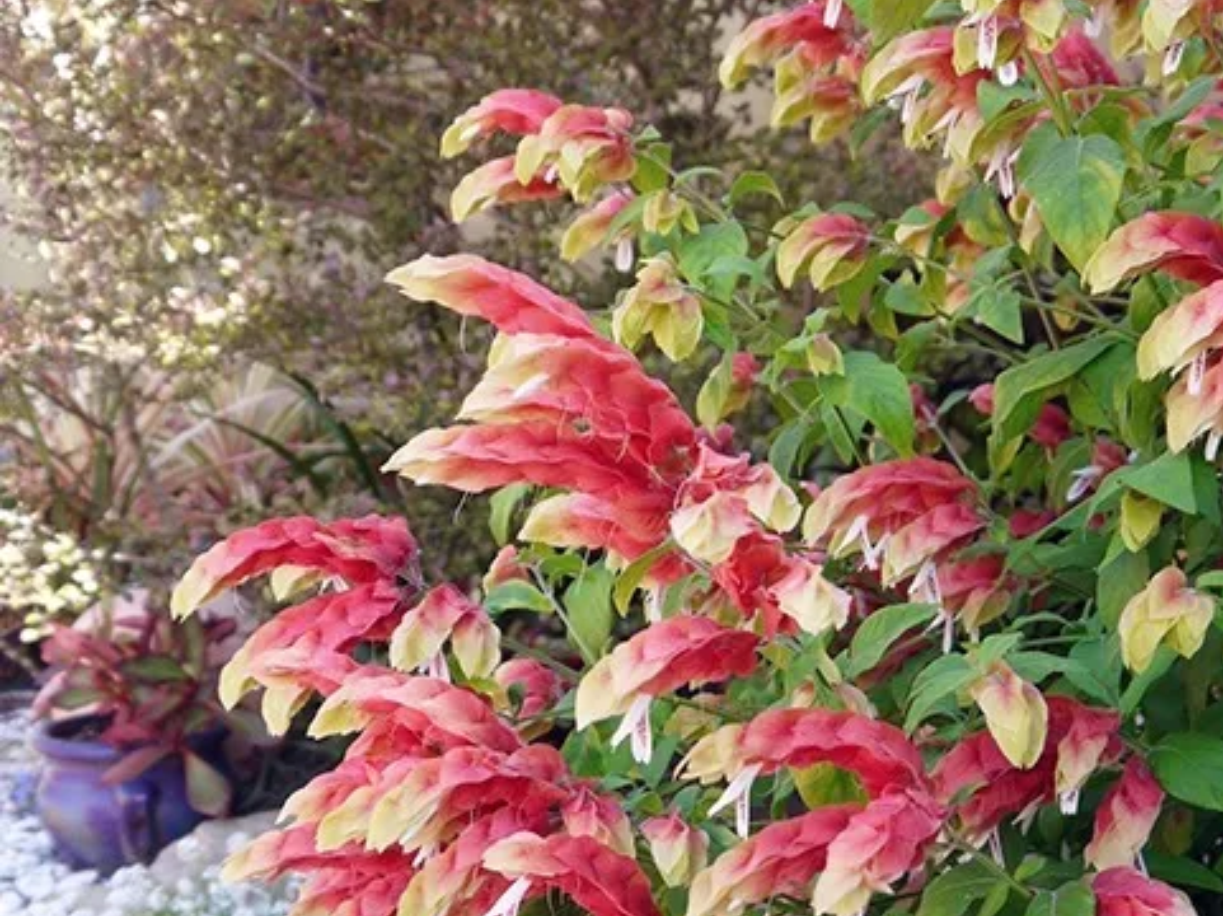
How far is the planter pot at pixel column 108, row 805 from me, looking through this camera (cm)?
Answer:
350.2cm
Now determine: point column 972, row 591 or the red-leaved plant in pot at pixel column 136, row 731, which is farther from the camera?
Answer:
The red-leaved plant in pot at pixel column 136, row 731
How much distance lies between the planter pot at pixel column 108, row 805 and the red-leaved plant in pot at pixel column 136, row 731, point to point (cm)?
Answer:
11.7cm
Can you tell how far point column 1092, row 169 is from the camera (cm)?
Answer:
175.6cm
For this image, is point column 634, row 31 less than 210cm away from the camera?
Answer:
No
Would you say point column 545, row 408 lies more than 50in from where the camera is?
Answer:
Yes
